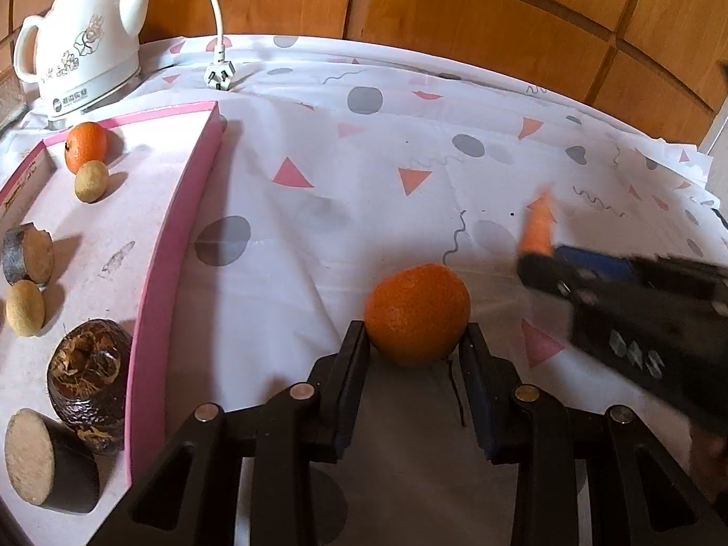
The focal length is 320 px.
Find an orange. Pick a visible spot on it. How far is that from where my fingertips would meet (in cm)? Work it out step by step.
Where the fingertips would meet: pixel (411, 329), depth ≈ 13.1 cm
Orange: pixel (418, 313), depth ≈ 10.3 cm
Forward = object depth − fingertip depth = 10.3 − 13.1 = -2.8 cm
Right of the fingertips ≈ 0.2 cm
Down from the fingertips ≈ -1.3 cm
Distance = √(forward² + right² + down²) = √((-2.8)² + 0.2² + (-1.3)²) = 3.1 cm
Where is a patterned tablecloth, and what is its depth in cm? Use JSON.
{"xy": [320, 152], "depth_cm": 21.0}
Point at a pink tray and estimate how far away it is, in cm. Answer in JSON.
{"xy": [173, 215], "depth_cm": 10.8}
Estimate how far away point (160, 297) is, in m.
0.090
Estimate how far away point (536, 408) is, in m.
0.069
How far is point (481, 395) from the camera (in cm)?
8.1
